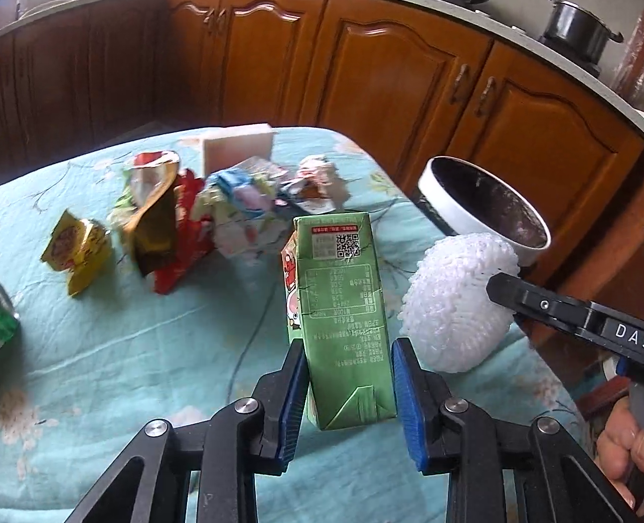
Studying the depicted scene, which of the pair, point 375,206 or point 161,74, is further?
point 161,74

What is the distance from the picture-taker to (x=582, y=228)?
1.938 feet

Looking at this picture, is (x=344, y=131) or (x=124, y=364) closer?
(x=124, y=364)

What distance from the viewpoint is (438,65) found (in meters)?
0.587

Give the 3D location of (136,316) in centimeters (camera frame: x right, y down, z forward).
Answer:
(-13.4, 3.8, 19.4)

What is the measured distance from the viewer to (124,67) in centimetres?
91.8

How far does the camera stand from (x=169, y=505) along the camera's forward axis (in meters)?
0.049

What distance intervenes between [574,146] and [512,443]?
75.6 cm

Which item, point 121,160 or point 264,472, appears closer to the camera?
point 264,472

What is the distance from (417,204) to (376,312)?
0.959ft

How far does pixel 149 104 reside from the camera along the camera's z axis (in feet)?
3.791

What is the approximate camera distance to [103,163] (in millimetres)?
309

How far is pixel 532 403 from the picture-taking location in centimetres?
19.8

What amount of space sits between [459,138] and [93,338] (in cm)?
77.9

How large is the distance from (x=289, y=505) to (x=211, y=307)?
141 mm

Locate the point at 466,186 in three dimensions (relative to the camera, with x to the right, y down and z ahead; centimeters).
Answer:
(21.4, -11.4, 42.4)

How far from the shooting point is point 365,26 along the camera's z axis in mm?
612

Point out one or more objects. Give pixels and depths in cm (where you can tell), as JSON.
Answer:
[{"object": "white box", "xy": [238, 147], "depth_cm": 28.6}, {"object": "green carton", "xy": [341, 307], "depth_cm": 11.6}, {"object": "yellow packet", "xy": [77, 249]}, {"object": "tabletop", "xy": [121, 367], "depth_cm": 16.5}, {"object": "net", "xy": [453, 297]}]
